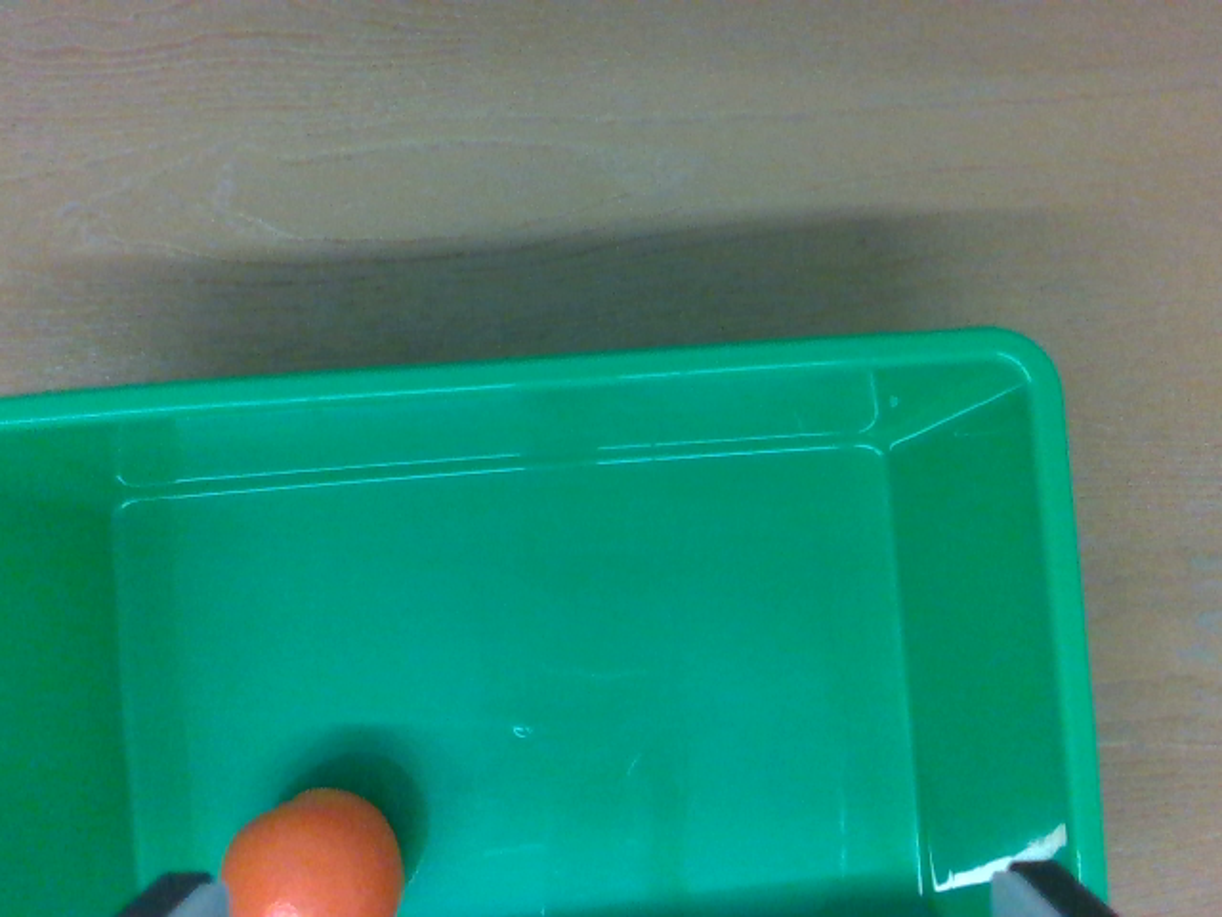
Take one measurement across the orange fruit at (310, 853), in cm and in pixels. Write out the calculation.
Actual size ≈ 6.7 cm
Opposite edges: (226, 853), (398, 853)
Size in the image = 398 - 226 = 172 px
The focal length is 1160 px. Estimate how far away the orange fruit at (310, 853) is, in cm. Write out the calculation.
Distance from the camera = focal length × actual size / size in the image = 1160 × 6.7 / 172 = 45.2 cm
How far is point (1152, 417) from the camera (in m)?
0.535
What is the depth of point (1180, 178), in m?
0.540
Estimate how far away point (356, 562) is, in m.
0.522
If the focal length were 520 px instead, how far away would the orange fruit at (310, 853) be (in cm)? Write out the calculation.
Distance from the camera = focal length × actual size / size in the image = 520 × 6.7 / 172 = 20.3 cm
